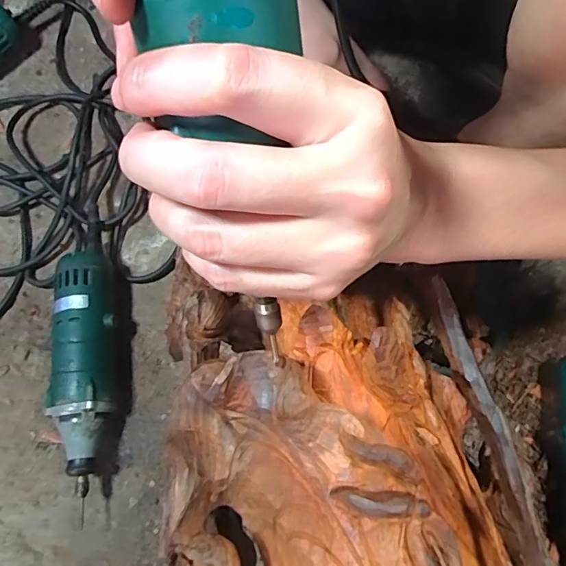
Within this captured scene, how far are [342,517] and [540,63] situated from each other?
214 millimetres

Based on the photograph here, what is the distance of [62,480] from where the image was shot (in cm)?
42.3

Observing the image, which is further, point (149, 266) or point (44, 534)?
point (149, 266)

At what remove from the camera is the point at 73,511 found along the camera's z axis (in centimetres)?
41.7

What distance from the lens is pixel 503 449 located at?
0.670 ft

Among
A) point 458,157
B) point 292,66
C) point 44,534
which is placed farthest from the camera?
point 44,534

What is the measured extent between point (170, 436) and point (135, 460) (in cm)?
22.7

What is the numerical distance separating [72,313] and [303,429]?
1.001ft

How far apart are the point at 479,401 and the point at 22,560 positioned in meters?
0.41

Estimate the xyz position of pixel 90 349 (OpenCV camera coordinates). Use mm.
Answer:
(-170, 59, 417)

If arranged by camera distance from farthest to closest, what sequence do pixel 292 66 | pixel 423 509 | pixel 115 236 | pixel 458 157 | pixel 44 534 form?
pixel 115 236, pixel 44 534, pixel 458 157, pixel 423 509, pixel 292 66

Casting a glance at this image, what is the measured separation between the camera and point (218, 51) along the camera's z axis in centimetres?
12.0

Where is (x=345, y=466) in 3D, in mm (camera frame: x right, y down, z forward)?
(25, 75, 193)

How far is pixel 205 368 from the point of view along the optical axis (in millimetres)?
224

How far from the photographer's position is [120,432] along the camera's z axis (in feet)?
1.42

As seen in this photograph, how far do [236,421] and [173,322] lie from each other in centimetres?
9.8

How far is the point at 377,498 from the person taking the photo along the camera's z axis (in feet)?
0.59

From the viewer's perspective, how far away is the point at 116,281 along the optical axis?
0.47 metres

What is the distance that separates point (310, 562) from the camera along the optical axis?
0.19m

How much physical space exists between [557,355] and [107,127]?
0.52 meters

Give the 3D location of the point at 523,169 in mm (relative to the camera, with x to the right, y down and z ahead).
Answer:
(104, -49, 205)

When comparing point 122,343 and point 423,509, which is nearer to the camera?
point 423,509

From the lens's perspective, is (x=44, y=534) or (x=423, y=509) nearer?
(x=423, y=509)
